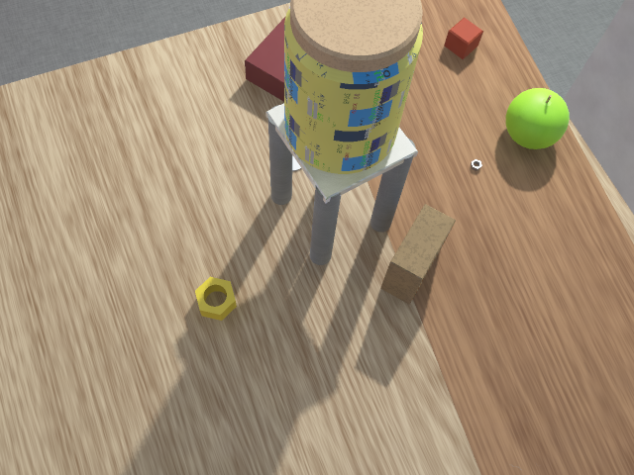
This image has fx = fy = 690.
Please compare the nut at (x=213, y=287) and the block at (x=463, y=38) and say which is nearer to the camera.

the nut

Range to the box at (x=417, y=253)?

around 575 millimeters

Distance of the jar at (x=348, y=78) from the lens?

around 415 millimeters

